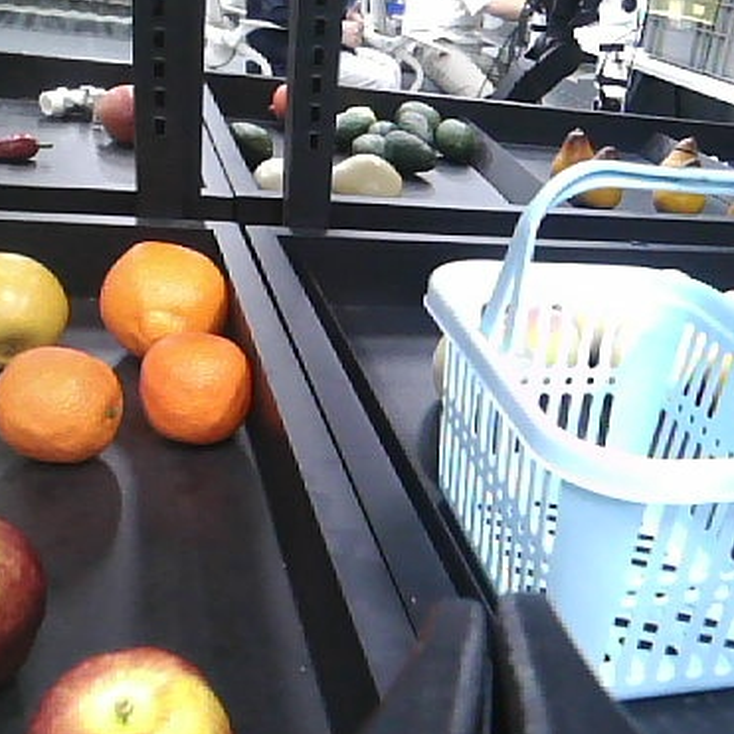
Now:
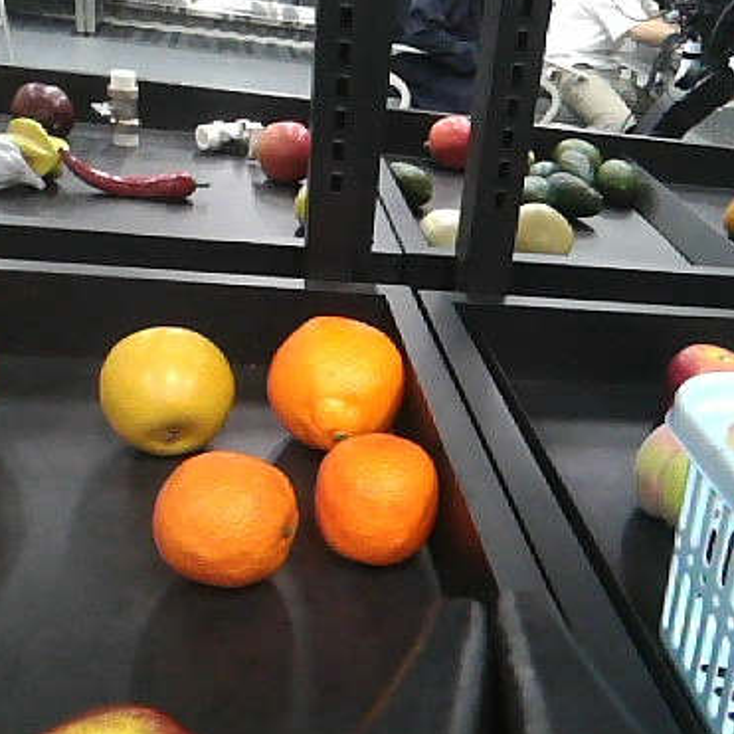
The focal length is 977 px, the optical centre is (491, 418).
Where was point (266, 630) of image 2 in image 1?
[97, 493]
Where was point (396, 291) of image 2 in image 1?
[224, 226]
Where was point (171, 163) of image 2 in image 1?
[14, 128]
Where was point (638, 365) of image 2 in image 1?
hidden
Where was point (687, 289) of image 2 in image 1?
[498, 223]
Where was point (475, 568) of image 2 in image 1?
[277, 435]
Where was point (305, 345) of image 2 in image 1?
[131, 266]
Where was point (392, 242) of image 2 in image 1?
[224, 187]
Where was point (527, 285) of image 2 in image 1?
[352, 223]
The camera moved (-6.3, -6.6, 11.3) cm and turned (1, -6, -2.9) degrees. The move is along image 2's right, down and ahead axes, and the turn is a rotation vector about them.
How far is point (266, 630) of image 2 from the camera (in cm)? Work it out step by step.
Same point in image 1: (97, 493)
Lens distortion: small
Corrected for the turn = (97, 493) rotated by (-1, 6, 2.9) degrees = (208, 490)
Shift in y = 490 - 630 = -140 px
Pixels from centre = 490 - 418 = 72 px
Depth = (focal length × move down - pixels from centre × move ahead) / shift = (977 × (-6.6) - 72 × 11.3) / (-140) = (-6448.2 - 813.6) / (-140) = -7261.8 / (-140) = 51.9 cm
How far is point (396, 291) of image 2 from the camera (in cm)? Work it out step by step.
Same point in image 1: (224, 226)
Lens distortion: small
Corrected for the turn = (224, 226) rotated by (-1, 6, 2.9) degrees = (341, 237)
Shift in x = 341 - 396 = -55 px
Pixels from centre = 341 - 491 = -150 px
Depth = (focal length × move right - pixels from centre × move ahead) / shift = (977 × (-6.3) - (-150) × 11.3) / (-55) = (-6155.1 - (-1695)) / (-55) = -4460.1 / (-55) = 81.1 cm
